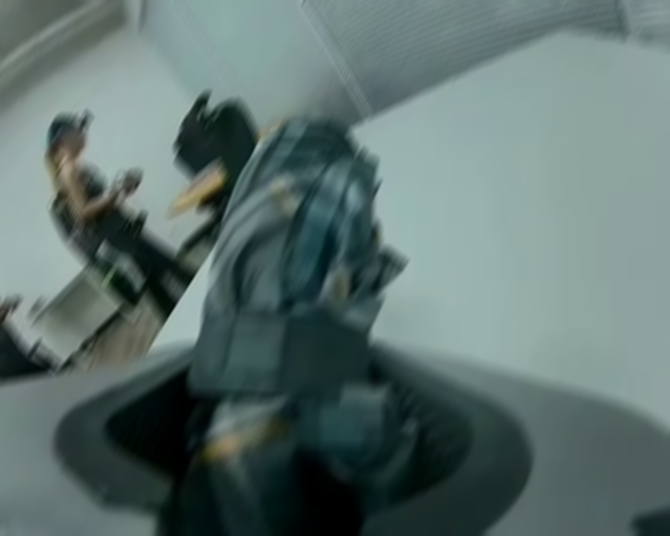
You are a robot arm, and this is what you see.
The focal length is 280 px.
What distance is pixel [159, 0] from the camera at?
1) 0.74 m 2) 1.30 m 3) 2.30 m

2) 1.30 m

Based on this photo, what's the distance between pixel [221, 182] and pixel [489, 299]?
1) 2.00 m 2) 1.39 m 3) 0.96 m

2) 1.39 m

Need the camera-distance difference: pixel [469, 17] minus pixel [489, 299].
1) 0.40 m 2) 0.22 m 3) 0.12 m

1) 0.40 m

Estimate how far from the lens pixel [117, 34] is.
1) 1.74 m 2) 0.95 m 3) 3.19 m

1) 1.74 m

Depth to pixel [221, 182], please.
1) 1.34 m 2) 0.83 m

1) 1.34 m

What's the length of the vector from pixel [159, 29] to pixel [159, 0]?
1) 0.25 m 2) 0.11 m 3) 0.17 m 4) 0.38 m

4) 0.38 m

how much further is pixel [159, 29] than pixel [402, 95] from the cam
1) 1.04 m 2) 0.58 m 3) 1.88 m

2) 0.58 m

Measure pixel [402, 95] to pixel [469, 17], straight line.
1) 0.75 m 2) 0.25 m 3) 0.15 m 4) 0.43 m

4) 0.43 m

